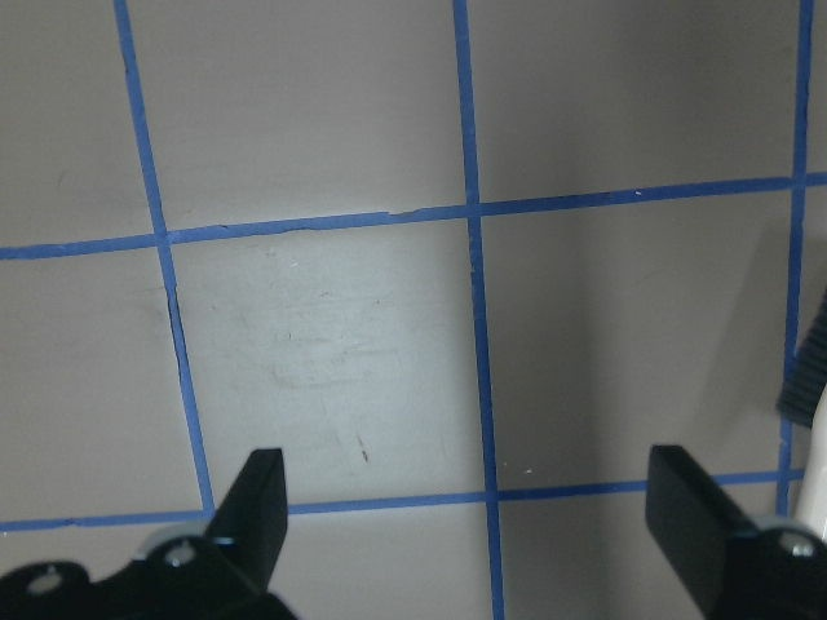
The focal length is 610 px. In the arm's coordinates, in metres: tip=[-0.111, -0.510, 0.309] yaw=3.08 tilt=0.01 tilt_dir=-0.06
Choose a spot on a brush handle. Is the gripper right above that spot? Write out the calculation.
Brush handle: at (808, 509)
Where the gripper would land: (452, 275)
Error right in the image ≈ 0.262 m
Error up in the image ≈ -0.170 m
Image right, in the arm's axes = (cos(yaw), sin(yaw)) = (cos(3.08), sin(3.08)) = (-0.998, 0.062)
Image up, in the arm's axes = (-sin(yaw), cos(yaw)) = (-0.062, -0.998)
Move = error right · image right + error up · image up = 0.262 · (-0.998, 0.062) + (-0.170) · (-0.062, -0.998) = (-0.251, 0.186) m
New position = tip + move = (-0.111, -0.510) + (-0.251, 0.186) = (-0.362, -0.324) m
Length of the move = √((-0.251)² + 0.186²) = 0.312 m
Lined up (within 0.02 m)? 0.312 ≥ 0.02, so no
